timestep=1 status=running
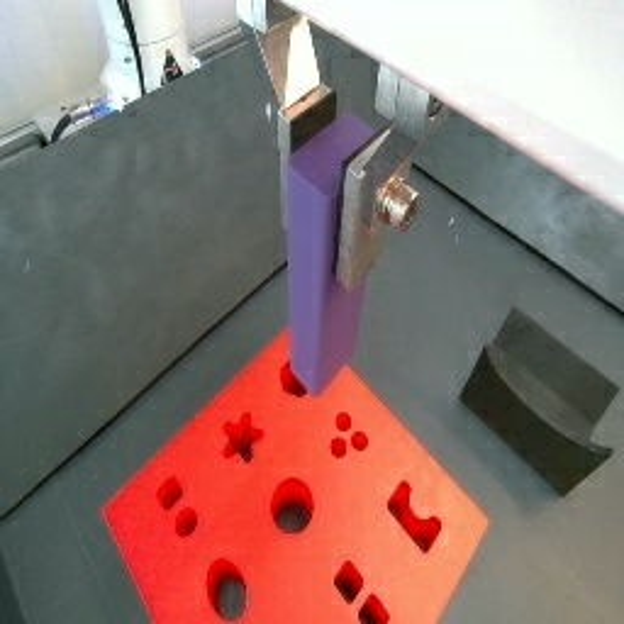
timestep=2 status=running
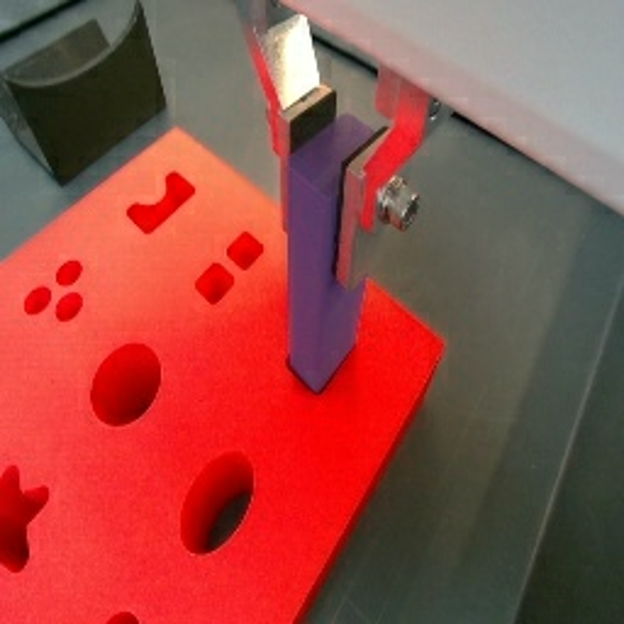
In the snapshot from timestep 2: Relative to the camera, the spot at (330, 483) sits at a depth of one hundred seventy-two millimetres.
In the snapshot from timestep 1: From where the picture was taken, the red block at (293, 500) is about three hundred fifty millimetres away.
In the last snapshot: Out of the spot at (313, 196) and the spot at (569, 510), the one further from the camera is the spot at (569, 510).
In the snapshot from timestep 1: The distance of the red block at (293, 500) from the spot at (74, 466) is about two hundred twenty-five millimetres.
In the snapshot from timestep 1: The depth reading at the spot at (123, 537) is three hundred four millimetres.
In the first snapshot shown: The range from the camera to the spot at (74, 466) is three hundred eighty-two millimetres.
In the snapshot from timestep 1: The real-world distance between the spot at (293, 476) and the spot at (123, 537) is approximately one hundred forty-two millimetres.
